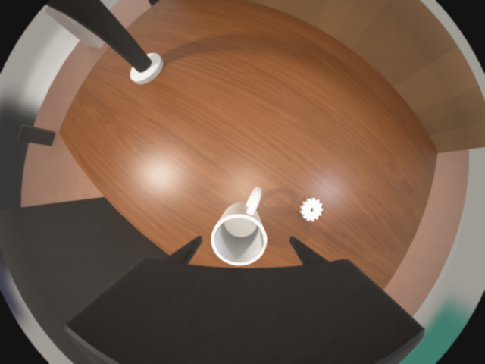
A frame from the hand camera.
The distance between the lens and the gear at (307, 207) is 289 mm.
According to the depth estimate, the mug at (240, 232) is 299 mm from the camera.
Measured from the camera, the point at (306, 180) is 300 mm away.
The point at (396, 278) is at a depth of 1186 mm.
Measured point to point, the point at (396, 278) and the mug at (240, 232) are 2469 mm apart.
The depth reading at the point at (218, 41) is 299 mm.
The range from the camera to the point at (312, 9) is 240 mm.
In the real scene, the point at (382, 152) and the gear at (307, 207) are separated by 252 mm, point to point.
